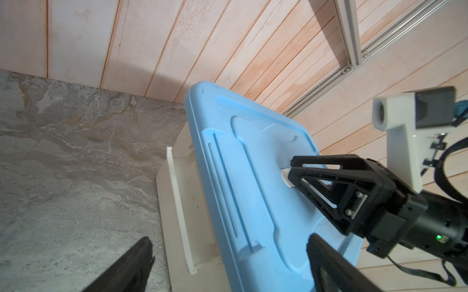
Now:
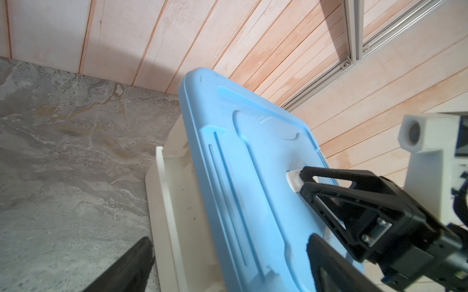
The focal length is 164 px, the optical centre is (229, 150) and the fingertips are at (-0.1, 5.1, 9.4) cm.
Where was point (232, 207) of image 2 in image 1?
[226, 192]
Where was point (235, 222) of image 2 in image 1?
[229, 203]
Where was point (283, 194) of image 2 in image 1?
[276, 187]
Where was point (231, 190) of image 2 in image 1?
[226, 179]
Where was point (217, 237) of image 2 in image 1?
[214, 216]
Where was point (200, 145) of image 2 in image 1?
[201, 143]
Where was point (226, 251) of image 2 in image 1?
[221, 226]
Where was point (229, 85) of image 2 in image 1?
[228, 95]
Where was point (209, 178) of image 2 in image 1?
[208, 169]
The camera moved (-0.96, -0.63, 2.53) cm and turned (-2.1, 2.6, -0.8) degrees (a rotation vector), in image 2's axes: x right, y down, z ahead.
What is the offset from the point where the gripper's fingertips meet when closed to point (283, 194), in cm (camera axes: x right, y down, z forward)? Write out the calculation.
Same point in image 1: (276, 187)
Lens distortion: small
With the camera's turn undone = (276, 187) rotated by (2.1, -2.6, 0.8) degrees = (267, 181)
Shift in x = 267 - 283 = -16 px
Pixels from centre = 267 - 229 = 38 px
Depth = (focal length * move right - pixels from centre * move ahead) / shift = (164 * (-0.96) - 38 * 2.53) / (-16) = (-157.44 - 96.14) / (-16) = -253.58 / (-16) = 15.8 cm
Right of the camera ≈ 5.3 cm
Down from the camera ≈ 4.0 cm
Offset = (right, down, depth) - fingertips = (5.3, 4.0, 15.8) - (-0.1, 5.1, 9.4) = (5.4, -1.1, 6.4) cm
Is that point where the fingertips would close? no
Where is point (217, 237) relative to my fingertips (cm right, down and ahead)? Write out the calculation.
Same point in image 1: (214, 216)
Lens distortion: small
With the camera's turn undone = (214, 216) rotated by (2.1, -2.6, 0.8) degrees = (206, 209)
Shift in y = 209 - 237 = -28 px
Pixels from centre = 209 - 150 = 59 px
Depth = (focal length * move down - pixels from centre * move ahead) / shift = (164 * (-0.63) - 59 * 2.53) / (-28) = (-103.32 - 149.27) / (-28) = -252.59 / (-28) = 9.0 cm
Right of the camera ≈ -0.6 cm
Down from the camera ≈ 4.4 cm
Offset = (right, down, depth) - fingertips = (-0.6, 4.4, 9.0) - (-0.1, 5.1, 9.4) = (-0.5, -0.7, -0.4) cm
Is that point where the fingertips would close? yes
